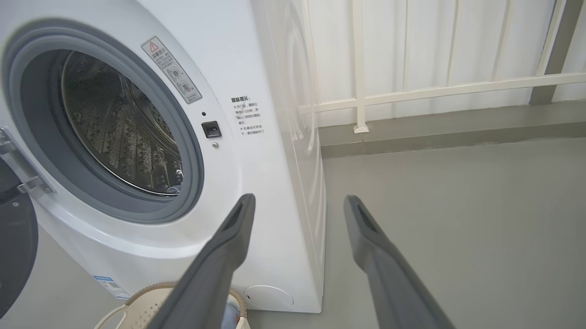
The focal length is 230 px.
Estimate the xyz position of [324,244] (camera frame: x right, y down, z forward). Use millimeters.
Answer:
(83, 214, 591)

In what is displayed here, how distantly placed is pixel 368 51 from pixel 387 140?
37.9cm

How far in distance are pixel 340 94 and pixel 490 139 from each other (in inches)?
25.56

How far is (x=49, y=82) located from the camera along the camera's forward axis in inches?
13.15

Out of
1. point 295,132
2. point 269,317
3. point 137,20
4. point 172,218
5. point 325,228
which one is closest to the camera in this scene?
point 137,20

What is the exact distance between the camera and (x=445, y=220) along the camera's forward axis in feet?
2.053

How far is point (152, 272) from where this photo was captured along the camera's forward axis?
0.461m

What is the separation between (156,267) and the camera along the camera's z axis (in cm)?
44.7

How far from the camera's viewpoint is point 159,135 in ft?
2.079

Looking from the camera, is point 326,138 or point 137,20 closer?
point 137,20

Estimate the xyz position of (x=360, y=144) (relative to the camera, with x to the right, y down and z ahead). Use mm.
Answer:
(298, -87, 991)

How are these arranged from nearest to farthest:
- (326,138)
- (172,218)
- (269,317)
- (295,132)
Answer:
1. (295,132)
2. (172,218)
3. (269,317)
4. (326,138)

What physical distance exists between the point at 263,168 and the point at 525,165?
0.982 meters

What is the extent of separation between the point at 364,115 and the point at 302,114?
2.207 feet

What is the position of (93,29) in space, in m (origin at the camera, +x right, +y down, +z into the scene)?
(-0.233, -0.158, 0.246)

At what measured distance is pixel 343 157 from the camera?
103.1 cm

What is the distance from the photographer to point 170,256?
42.4 cm

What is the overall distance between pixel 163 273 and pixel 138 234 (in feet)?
0.327

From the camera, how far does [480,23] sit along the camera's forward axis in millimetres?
811

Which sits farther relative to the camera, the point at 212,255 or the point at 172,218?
the point at 172,218

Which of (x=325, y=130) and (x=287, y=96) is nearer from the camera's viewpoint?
(x=287, y=96)

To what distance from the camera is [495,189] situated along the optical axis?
2.263 feet

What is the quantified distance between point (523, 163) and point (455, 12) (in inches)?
24.11
